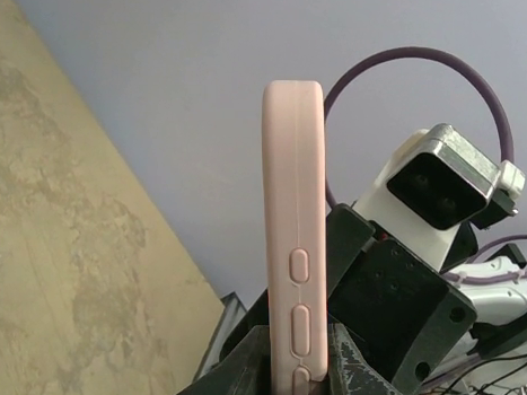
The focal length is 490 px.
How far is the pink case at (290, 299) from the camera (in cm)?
9.6
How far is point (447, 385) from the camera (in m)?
0.814
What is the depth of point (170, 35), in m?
0.695
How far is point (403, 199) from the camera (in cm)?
25.5
